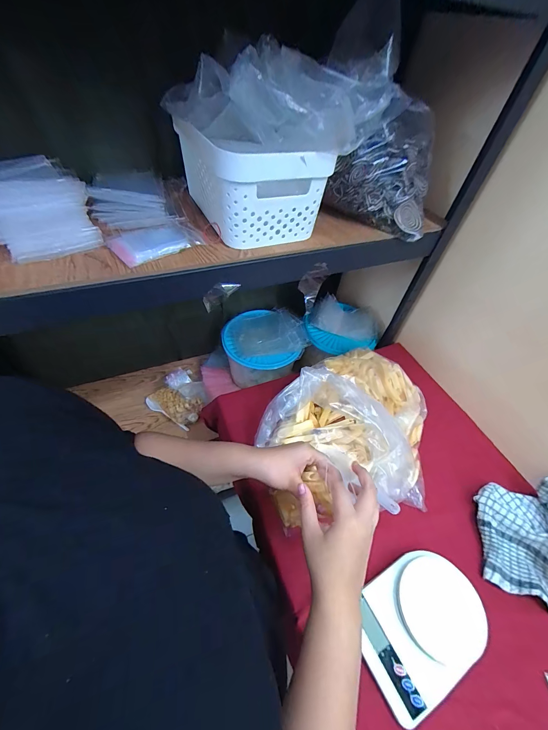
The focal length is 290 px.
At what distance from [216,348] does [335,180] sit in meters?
0.578

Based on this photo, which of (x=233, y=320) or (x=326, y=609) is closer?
(x=326, y=609)

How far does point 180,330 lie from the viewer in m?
0.698

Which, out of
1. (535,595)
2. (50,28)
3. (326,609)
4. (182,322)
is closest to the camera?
(326,609)

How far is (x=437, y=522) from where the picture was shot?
0.485m

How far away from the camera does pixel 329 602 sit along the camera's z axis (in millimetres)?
274

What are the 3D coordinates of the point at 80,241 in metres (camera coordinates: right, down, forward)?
(-0.255, -0.163, 0.381)

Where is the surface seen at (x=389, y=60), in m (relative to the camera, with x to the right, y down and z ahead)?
(0.141, -0.371, 0.352)

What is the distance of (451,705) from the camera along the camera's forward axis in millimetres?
358

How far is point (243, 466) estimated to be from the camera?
378 mm

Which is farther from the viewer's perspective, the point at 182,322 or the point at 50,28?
the point at 182,322

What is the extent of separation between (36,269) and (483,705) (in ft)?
2.553

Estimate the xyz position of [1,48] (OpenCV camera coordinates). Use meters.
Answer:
(-0.400, -0.466, 0.424)

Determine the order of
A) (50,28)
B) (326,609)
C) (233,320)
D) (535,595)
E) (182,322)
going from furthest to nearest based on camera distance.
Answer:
1. (233,320)
2. (182,322)
3. (535,595)
4. (50,28)
5. (326,609)

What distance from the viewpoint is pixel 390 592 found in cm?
40.4

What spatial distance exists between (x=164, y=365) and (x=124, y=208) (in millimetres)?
537

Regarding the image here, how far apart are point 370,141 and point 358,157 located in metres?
0.024

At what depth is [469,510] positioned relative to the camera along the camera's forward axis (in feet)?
1.654

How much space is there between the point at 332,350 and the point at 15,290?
0.611m

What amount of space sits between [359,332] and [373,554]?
500 mm

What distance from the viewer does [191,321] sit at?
0.701m

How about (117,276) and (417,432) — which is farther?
(417,432)

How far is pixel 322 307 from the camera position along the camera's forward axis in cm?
78.6
